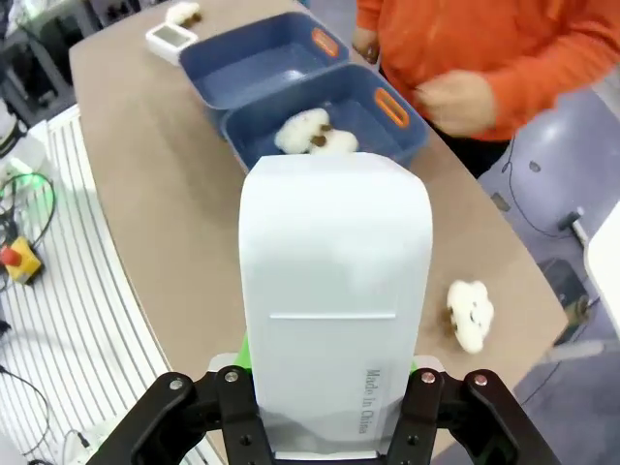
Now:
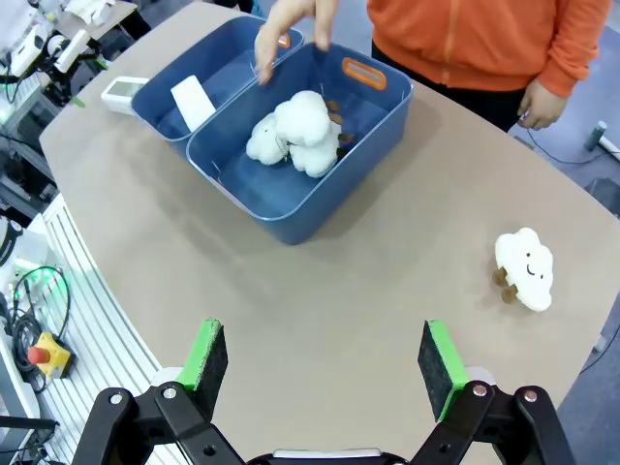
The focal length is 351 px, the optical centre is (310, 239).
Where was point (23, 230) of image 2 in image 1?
[27, 132]
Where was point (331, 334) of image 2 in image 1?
hidden
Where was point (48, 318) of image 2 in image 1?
[26, 223]
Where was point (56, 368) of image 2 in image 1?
[24, 274]
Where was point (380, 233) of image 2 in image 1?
hidden
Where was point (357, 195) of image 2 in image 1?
hidden
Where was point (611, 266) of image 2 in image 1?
[539, 336]
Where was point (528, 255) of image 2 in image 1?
[474, 304]
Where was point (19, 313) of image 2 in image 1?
[1, 210]
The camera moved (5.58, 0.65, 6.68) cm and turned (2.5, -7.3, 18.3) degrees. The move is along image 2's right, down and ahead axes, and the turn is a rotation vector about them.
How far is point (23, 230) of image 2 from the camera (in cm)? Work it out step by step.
Match in image 1: (27, 132)
Lens distortion: too large to triangulate
Depth by eye ≈ 67.4 cm
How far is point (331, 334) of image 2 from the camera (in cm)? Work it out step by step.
Match in image 1: hidden, so can't triangulate
Depth by eye ≈ 40.9 cm
